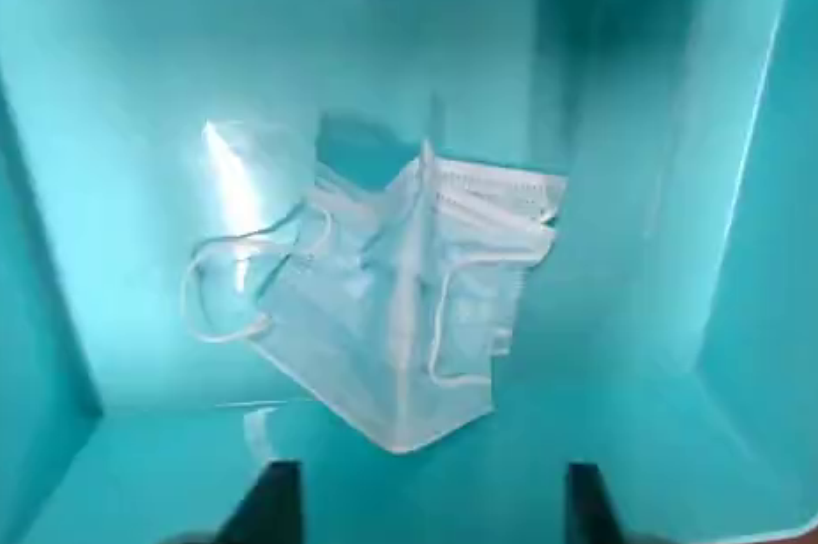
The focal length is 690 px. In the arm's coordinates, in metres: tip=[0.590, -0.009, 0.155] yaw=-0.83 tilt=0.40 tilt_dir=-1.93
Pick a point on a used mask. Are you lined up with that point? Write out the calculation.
Used mask: at (409, 285)
Where the gripper would land: (396, 264)
Error right in the picture ≈ 0.004 m
Error up in the picture ≈ -0.006 m
Picture right, in the arm's axes = (cos(yaw), sin(yaw)) = (cos(-0.83), sin(-0.83)) = (0.675, -0.738)
Picture up, in the arm's axes = (-sin(yaw), cos(yaw)) = (0.738, 0.675)
Move = error right · picture right + error up · picture up = 0.004 · (0.675, -0.738) + (-0.006) · (0.738, 0.675) = (-0.002, -0.007) m
Goal = tip + move = (0.590, -0.009) + (-0.002, -0.007) = (0.588, -0.016) m
Length of the move = √((-0.002)² + (-0.007)²) = 0.007 m
Lined up (within 0.02 m)? 0.007 < 0.02, so yes
